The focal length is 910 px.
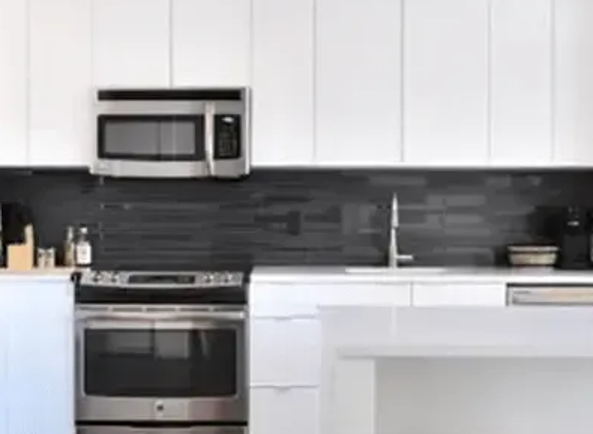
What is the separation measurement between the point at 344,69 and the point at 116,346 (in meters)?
1.70

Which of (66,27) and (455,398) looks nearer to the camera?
(455,398)

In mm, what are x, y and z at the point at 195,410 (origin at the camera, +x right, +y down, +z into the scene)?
(-459, 887, 4174)

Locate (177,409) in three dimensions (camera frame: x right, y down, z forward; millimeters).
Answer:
(-541, 878, 4169)

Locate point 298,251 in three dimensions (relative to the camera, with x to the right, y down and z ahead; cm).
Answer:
(1, 18, 484)

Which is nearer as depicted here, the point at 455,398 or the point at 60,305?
the point at 455,398

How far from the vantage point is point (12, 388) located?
13.8 ft

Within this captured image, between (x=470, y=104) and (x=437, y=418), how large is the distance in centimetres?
222

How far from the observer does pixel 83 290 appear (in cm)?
419

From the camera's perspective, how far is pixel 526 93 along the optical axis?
4427 millimetres

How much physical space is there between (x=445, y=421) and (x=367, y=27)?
2399 mm

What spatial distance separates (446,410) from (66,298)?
2.22m

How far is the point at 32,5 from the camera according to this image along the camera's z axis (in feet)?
14.7

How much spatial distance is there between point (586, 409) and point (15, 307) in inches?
106

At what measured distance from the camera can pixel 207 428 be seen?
13.7 ft

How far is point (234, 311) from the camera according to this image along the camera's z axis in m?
4.17

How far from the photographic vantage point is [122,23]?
14.6 feet

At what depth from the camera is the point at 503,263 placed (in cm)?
482

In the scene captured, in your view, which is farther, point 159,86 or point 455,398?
point 159,86

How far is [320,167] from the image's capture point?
4542 millimetres

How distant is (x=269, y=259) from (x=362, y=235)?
0.51m
